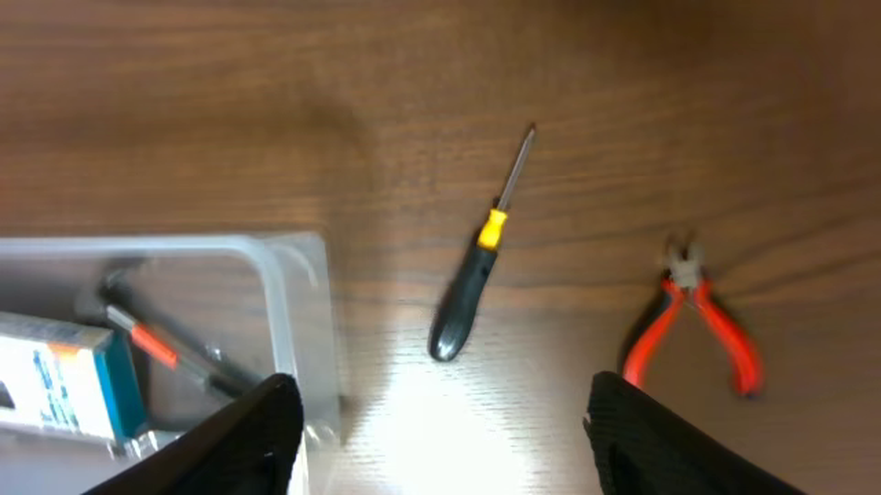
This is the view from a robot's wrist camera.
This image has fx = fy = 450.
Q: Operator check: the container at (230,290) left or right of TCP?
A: Easy: left.
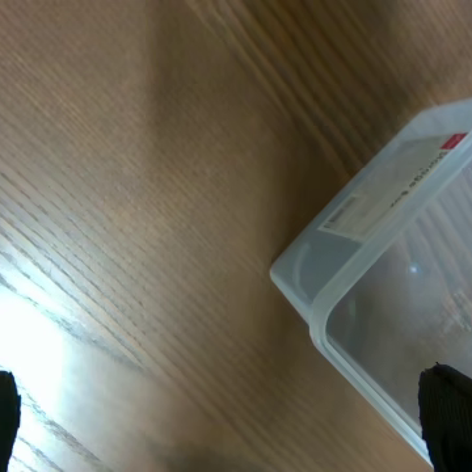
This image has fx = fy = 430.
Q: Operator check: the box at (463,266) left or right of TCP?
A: Easy: right.
